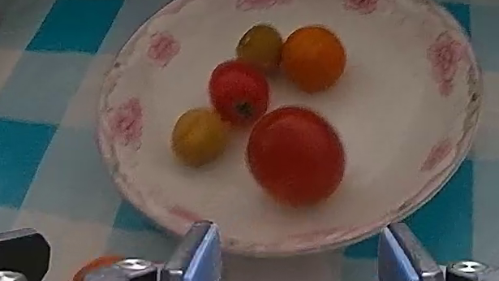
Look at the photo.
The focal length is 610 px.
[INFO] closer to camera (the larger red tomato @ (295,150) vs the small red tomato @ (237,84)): larger red tomato
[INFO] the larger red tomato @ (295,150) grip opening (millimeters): 43
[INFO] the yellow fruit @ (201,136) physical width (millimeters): 28
